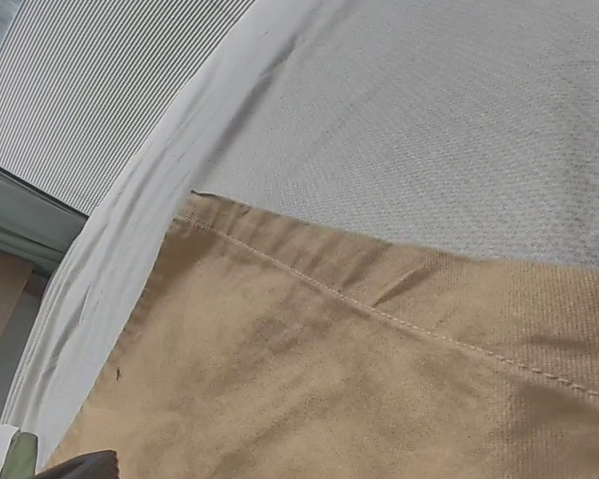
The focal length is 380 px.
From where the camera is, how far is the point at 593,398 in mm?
56

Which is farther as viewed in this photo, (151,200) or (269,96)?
(151,200)

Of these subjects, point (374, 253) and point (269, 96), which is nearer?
point (374, 253)

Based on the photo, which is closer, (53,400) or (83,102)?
(53,400)

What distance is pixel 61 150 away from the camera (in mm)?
1073

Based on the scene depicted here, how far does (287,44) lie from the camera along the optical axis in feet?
1.042

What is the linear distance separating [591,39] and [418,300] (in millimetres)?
98

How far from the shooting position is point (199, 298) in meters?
0.198

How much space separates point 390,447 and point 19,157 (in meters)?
1.389

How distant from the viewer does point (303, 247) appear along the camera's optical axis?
0.149m

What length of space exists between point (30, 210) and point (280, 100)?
3.843ft

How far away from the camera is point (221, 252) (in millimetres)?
204

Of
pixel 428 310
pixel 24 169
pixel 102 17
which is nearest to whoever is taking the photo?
pixel 428 310

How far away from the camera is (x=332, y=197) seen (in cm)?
15.4

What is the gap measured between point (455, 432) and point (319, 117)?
6.65 inches

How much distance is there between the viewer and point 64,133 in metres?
1.047

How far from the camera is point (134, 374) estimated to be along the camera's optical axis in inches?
8.41

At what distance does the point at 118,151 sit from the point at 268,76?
98.0 centimetres

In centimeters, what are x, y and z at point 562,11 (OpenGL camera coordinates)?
(9.2, 8.1, -10.5)

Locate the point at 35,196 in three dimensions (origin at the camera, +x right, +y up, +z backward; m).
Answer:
(-0.859, 0.153, -1.076)

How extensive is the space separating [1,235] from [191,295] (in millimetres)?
1254

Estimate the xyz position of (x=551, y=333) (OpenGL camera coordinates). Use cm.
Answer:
(5.2, -1.9, -6.8)

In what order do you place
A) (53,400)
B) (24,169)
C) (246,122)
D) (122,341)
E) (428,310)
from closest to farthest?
1. (428,310)
2. (122,341)
3. (246,122)
4. (53,400)
5. (24,169)
